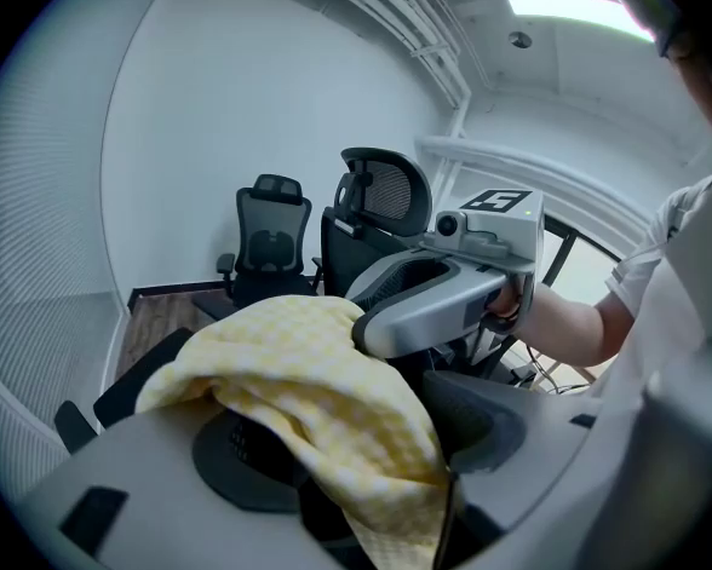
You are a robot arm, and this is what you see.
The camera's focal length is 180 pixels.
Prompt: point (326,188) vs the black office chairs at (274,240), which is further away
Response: Point (326,188), I'd say.

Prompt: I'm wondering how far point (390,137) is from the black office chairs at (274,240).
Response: approx 170.6 centimeters

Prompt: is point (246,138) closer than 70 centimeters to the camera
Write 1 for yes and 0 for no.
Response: 0

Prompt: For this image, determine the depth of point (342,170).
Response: It's roughly 162.2 centimeters from the lens.

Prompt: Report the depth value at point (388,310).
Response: 10.1 centimeters or so.

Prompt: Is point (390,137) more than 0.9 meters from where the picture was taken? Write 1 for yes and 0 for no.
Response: 1

